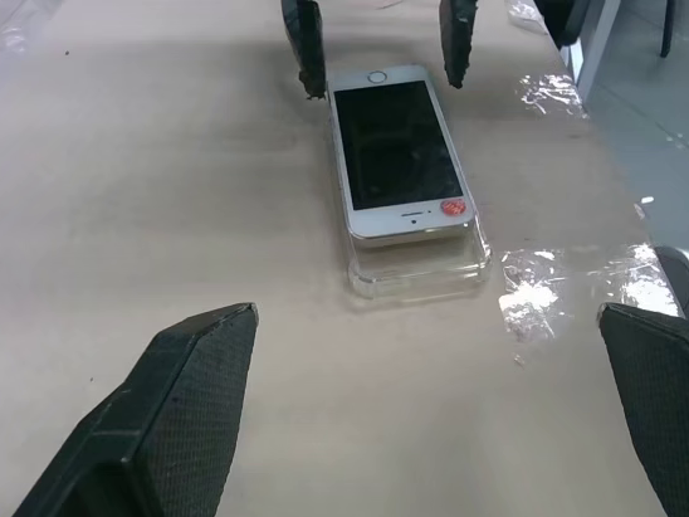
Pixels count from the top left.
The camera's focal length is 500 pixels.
[request] Which lateral direction should the round red sticker be displaced in so that it is horizontally centred in the frame, the camera remaining stationary?
[reply] left
[request] Does the white smartphone measure more than 110 millimeters in width? True or false?
[reply] false
[request] Looking through the camera, how would the white smartphone near (401, 179) have to move, left/right, up/down and forward/back, to end up at the round red sticker near (451, 206)? [millimetres] Count right and up and forward as positive.
[reply] [+21, -14, -10]
